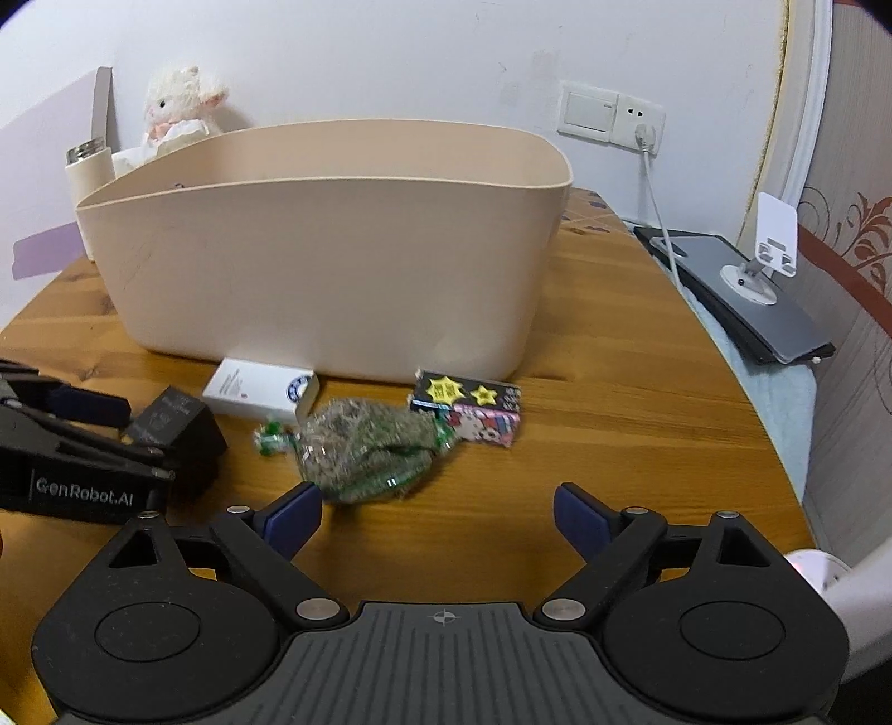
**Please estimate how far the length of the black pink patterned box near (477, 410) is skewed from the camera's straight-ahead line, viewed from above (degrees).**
About 83°

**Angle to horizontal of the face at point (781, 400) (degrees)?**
About 46°

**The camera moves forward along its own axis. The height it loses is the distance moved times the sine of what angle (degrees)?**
About 40°

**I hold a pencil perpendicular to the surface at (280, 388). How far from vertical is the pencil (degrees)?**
About 2°

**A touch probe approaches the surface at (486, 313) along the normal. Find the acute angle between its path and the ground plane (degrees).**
About 4°

